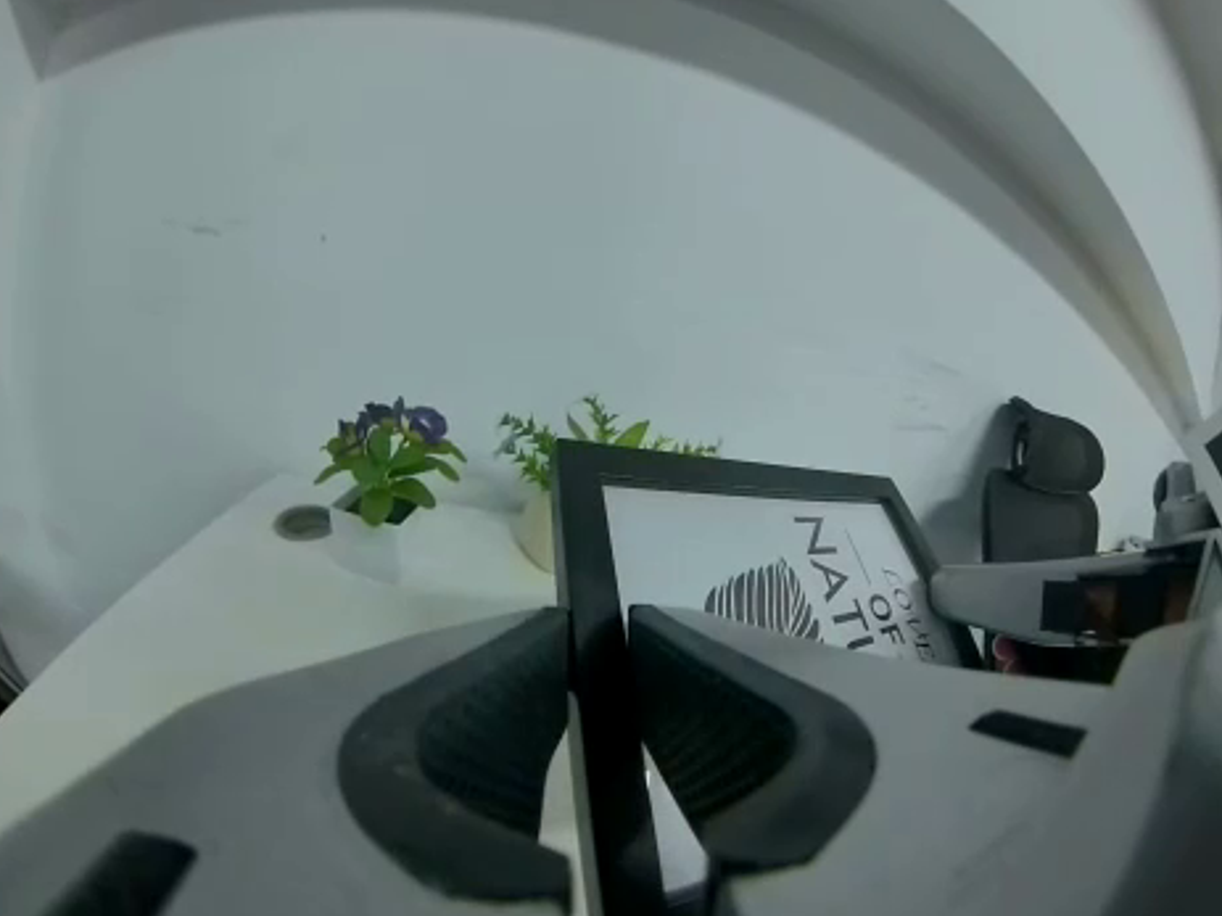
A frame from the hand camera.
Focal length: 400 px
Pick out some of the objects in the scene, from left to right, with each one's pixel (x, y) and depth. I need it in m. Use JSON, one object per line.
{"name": "green potted plant", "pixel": [389, 452], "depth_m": 0.287}
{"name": "green potted plant", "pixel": [526, 442], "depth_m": 0.388}

